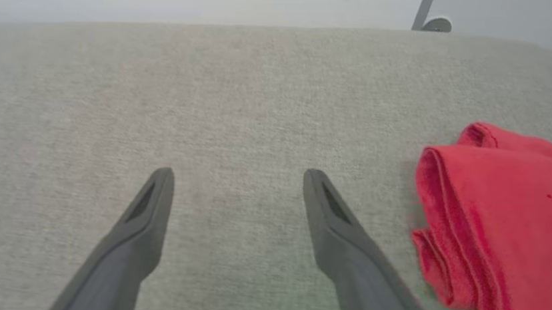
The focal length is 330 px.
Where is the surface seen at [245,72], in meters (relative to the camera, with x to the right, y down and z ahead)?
(-0.024, -0.065, 0.254)

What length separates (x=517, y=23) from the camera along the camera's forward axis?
1.717ft

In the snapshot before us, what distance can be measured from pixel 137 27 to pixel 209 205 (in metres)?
0.211

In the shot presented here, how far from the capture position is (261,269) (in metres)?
0.163

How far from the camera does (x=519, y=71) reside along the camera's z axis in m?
0.287

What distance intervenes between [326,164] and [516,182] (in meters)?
0.089

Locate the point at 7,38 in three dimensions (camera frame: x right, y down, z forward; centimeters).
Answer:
(-25.7, -11.0, 27.2)

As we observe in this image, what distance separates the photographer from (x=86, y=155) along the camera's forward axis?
0.191 metres

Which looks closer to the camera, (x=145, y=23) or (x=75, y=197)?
(x=75, y=197)

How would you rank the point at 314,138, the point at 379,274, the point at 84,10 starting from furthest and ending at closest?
1. the point at 84,10
2. the point at 314,138
3. the point at 379,274

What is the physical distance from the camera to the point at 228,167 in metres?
0.194

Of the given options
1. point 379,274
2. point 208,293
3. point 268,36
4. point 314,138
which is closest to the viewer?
point 379,274

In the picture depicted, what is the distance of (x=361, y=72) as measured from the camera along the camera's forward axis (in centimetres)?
26.6

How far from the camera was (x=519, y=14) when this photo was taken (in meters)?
0.514

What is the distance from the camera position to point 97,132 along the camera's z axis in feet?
0.667

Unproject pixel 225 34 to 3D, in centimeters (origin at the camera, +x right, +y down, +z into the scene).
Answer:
(-4.6, -11.0, 29.0)

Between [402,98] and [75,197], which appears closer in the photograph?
[75,197]

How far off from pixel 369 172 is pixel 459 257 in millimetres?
63

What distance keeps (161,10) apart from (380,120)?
1.273 ft

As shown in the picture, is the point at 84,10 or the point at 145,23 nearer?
the point at 145,23

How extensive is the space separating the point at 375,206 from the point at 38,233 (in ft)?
0.589

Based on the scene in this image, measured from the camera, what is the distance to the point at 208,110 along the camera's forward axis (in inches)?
8.77

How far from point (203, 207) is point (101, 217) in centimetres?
5.4
